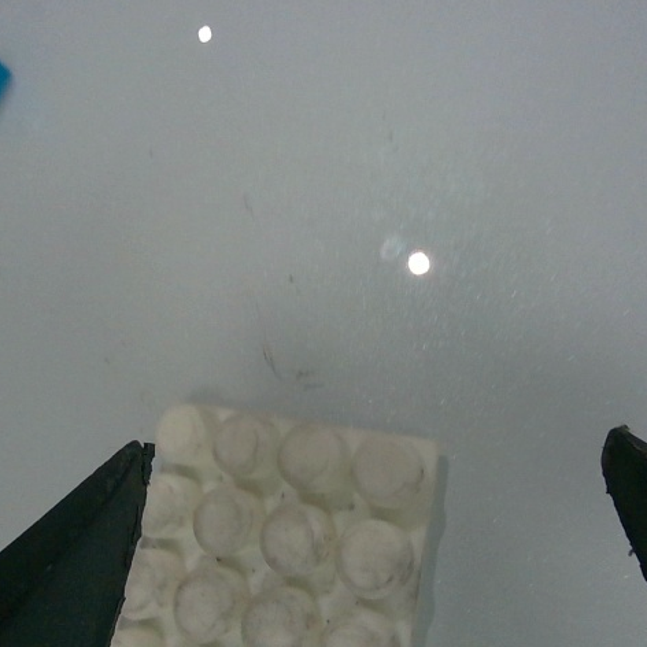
How far is the block at (284, 538) from me, looking through this camera? Its depth is about 20.1 centimeters.
If I wanted my jaws lined up with the block at (284, 538), how far would I slide sideways? About 1.7 centimeters to the left, I think.
